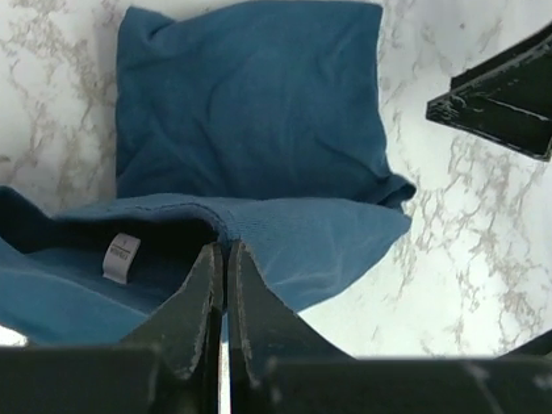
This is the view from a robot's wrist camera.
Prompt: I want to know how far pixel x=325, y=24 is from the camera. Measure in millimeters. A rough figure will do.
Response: about 382 millimetres

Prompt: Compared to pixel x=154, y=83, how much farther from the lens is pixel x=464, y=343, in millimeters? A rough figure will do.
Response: about 154 millimetres

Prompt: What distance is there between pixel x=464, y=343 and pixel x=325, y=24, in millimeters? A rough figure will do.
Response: about 317 millimetres

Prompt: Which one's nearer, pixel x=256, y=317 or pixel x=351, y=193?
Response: pixel x=256, y=317

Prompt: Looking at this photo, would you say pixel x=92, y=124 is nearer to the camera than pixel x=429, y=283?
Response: yes

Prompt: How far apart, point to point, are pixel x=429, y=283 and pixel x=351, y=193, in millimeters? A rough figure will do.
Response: about 125 millimetres

